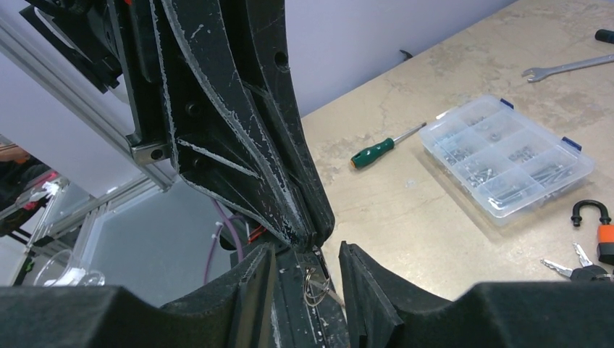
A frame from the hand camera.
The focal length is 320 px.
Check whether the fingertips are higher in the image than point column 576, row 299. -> yes
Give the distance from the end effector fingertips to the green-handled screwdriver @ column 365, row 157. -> roughly 0.443 metres
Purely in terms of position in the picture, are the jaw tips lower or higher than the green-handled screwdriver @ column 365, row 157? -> lower
